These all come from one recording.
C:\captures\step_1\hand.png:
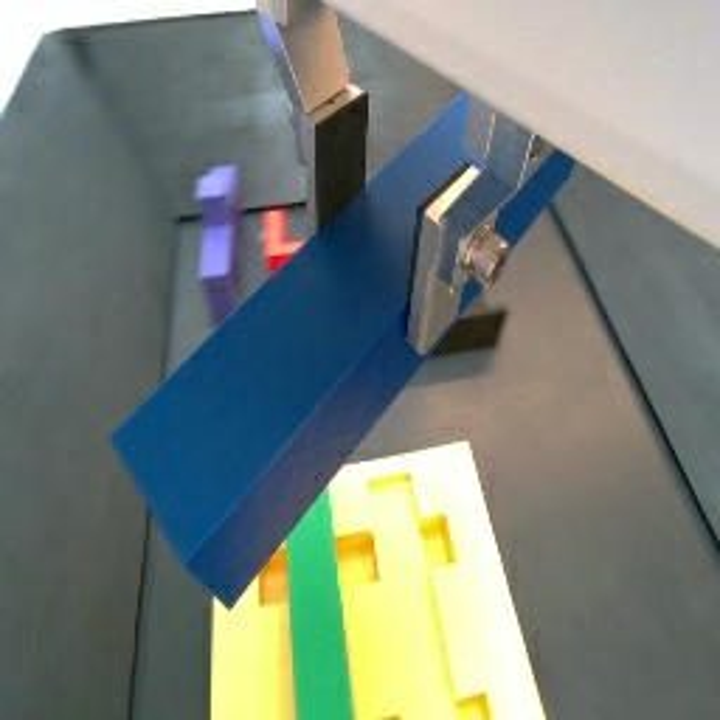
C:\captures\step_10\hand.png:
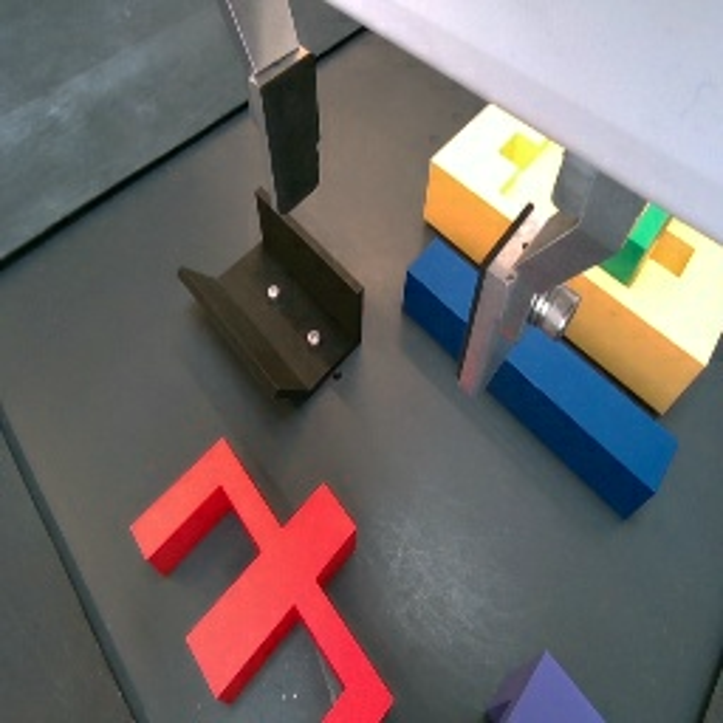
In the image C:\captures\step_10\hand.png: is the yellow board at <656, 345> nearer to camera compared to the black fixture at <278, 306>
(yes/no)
yes
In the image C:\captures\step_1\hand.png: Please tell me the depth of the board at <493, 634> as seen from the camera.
The depth is 330 millimeters.
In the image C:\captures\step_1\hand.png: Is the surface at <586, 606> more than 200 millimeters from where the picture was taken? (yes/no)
yes
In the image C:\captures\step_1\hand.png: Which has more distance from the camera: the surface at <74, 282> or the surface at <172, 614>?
I think the surface at <74, 282>.
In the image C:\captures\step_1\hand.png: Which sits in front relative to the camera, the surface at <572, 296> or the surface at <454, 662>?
Pretty sure it's the surface at <454, 662>.
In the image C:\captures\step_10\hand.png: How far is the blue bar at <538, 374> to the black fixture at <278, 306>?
205 millimeters
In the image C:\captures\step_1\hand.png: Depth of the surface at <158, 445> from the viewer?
Around 128 millimeters.
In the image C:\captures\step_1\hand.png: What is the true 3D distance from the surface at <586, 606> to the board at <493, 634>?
Looks like 119 millimeters.
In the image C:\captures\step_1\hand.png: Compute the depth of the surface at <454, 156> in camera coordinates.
It's about 183 millimeters away.
